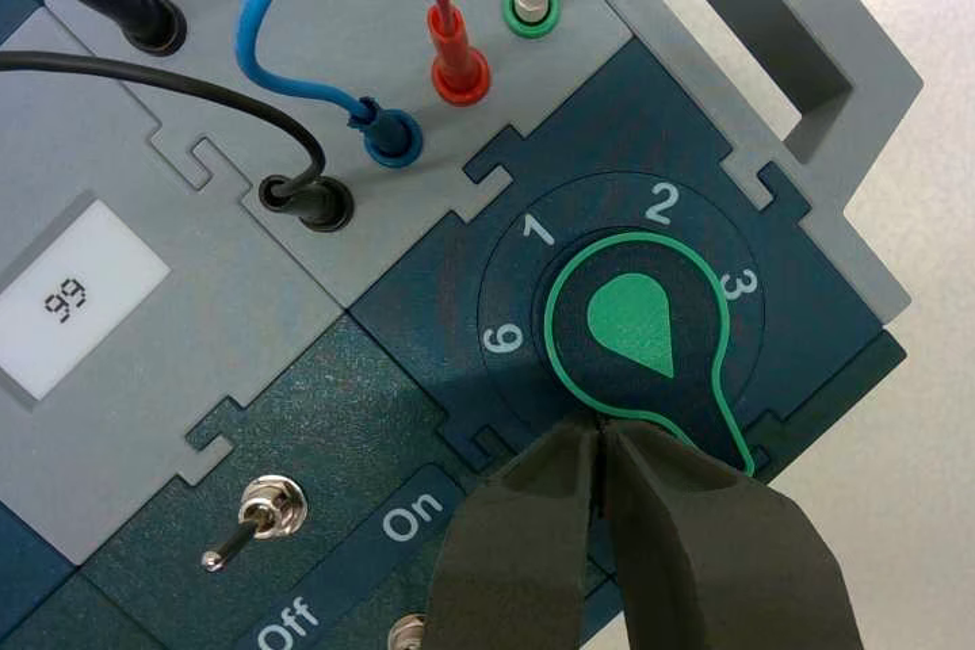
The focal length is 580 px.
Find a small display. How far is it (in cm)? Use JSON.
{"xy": [98, 271], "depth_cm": 13.2}
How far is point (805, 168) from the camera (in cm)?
13.6
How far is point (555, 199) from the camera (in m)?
0.134
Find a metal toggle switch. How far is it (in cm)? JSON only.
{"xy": [274, 507], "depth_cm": 13.3}
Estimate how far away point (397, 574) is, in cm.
14.2
